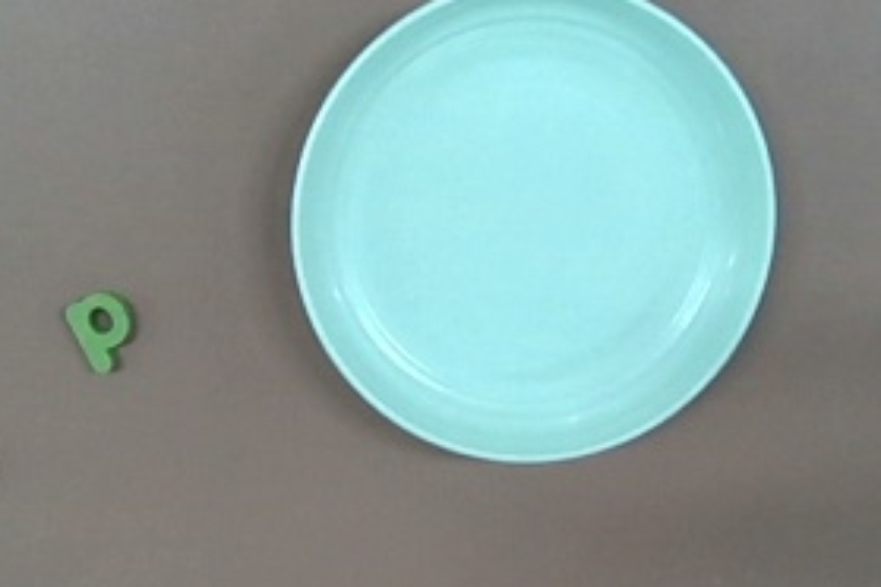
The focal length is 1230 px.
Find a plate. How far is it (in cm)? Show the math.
Location: (535, 200)
Edge pixels: (292, 219), (775, 219)
Size in the image = 775 − 292 = 483 px
Actual size ≈ 19.8 cm
Depth = focal length × actual size ÷ size in the image = 1230 × 19.8 ÷ 483 = 50.4 cm
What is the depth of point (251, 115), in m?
0.509
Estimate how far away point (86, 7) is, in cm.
49.5
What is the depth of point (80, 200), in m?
0.516
